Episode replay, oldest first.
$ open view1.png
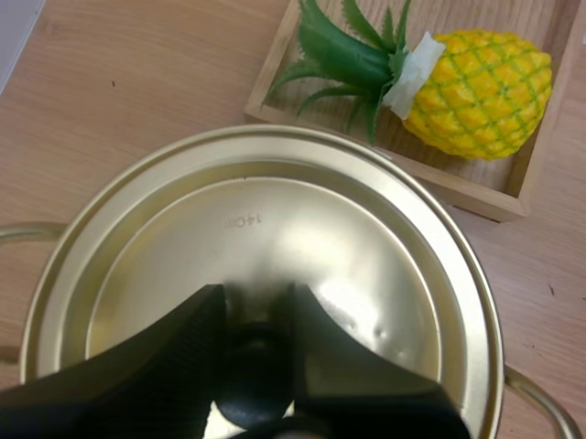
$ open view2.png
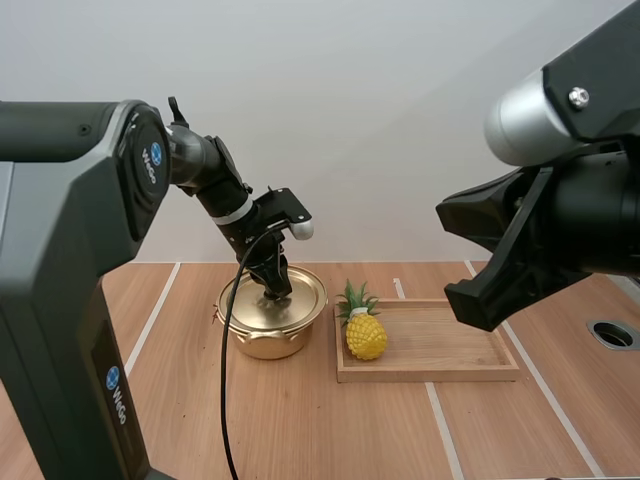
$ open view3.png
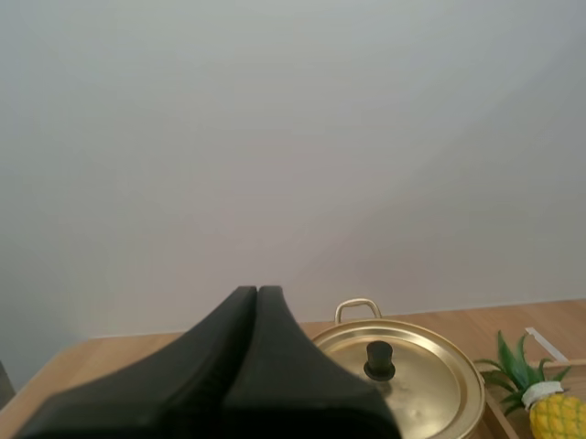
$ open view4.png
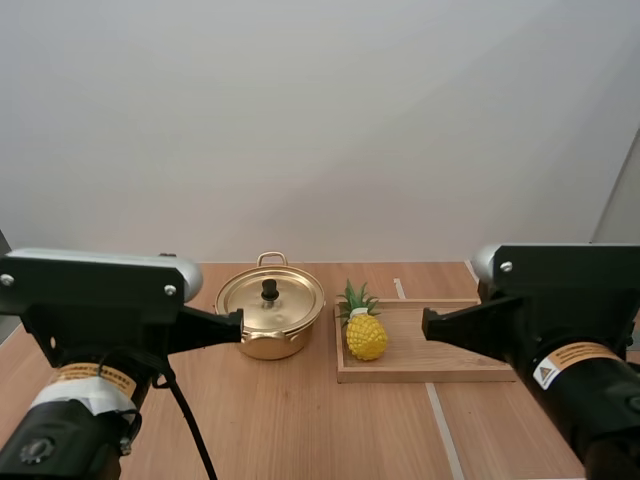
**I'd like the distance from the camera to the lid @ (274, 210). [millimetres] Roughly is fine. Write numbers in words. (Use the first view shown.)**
one hundred thirty-nine millimetres

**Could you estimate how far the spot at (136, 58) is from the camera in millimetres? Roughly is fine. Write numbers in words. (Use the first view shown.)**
two hundred fifteen millimetres

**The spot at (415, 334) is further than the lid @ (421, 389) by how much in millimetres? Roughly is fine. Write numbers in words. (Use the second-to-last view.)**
sixty-eight millimetres

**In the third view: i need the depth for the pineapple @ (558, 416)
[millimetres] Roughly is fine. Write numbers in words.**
two hundred eighty-one millimetres

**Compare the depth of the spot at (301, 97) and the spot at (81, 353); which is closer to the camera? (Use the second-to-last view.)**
the spot at (301, 97)

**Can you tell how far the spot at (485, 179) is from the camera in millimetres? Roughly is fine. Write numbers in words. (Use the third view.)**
four hundred seventy-seven millimetres

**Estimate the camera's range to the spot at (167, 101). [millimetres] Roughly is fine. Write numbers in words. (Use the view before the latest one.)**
four hundred forty millimetres

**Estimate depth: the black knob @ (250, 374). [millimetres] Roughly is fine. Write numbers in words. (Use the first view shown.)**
one hundred eleven millimetres

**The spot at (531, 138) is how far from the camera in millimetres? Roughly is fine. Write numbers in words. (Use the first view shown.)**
one hundred ninety-four millimetres

